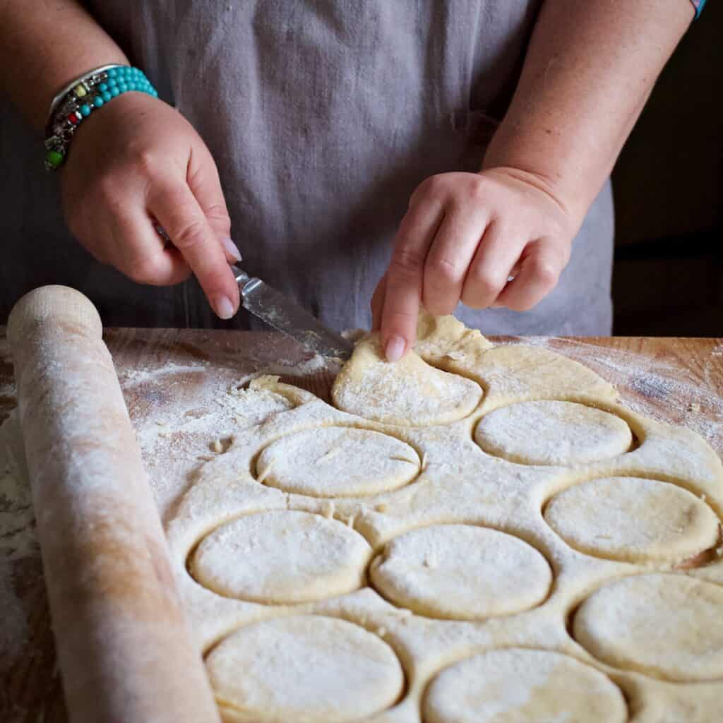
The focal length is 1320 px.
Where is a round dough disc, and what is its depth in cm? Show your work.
Position in the image: (282, 559)
Edges: (190, 560), (368, 556)
Size in the image = sqrt((368 - 190)^2 + (560 - 556)^2) = 178 px
Physical size: about 7.6 cm
Distance from the camera = focal length * physical size / size in the image = 1320 * 7.6 / 178 = 56.4 cm
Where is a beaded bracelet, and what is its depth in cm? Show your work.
Position in the image: (85, 104)
Edges: (45, 143), (138, 68)
Size in the image = sqrt((138 - 45)^2 + (143 - 68)^2) = 119 px
Physical size: about 6.5 cm
Distance from the camera = focal length * physical size / size in the image = 1320 * 6.5 / 119 = 72.1 cm
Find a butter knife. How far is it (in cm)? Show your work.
Position in the image: (290, 318)
Edges: (231, 269), (348, 357)
Size in the image = sqrt((348 - 231)^2 + (357 - 269)^2) = 146 px
Physical size: about 7.9 cm
Distance from the camera = focal length * physical size / size in the image = 1320 * 7.9 / 146 = 71.4 cm
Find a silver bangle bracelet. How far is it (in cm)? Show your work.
Position in the image: (72, 86)
Edges: (46, 118), (117, 63)
Size in the image = sqrt((117 - 46)^2 + (118 - 63)^2) = 90 px
Physical size: about 5.0 cm
Distance from the camera = focal length * physical size / size in the image = 1320 * 5.0 / 90 = 73.3 cm
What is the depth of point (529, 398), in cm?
67.7
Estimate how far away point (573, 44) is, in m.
0.723
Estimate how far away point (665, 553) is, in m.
0.560
